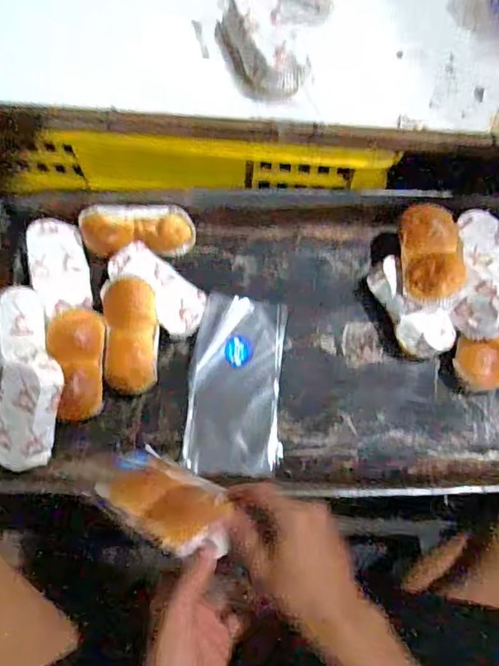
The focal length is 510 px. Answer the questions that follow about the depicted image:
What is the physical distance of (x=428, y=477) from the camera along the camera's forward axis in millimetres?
641

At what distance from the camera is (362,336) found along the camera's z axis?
0.690 m

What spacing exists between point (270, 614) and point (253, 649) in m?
0.026

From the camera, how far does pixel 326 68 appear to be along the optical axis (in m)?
0.638

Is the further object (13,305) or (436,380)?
(436,380)

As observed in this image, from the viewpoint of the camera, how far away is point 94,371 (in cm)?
62.9

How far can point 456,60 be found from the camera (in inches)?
25.87

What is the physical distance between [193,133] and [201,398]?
0.333 metres

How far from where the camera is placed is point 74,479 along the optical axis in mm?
620

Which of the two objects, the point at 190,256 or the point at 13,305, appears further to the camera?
the point at 190,256

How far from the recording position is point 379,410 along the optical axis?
0.661m

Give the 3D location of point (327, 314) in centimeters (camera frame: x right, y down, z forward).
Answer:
(10.6, -2.6, 69.5)

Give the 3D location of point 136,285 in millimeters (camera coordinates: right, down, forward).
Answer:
(-134, -56, 603)

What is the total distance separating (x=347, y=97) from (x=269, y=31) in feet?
0.397

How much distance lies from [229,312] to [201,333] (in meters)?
0.047

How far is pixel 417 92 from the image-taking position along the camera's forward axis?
0.633m

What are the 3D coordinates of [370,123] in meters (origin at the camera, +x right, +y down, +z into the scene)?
(0.145, -0.251, 0.610)

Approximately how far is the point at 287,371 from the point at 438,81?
0.414 metres

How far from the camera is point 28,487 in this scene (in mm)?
586

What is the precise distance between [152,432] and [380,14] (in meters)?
0.625
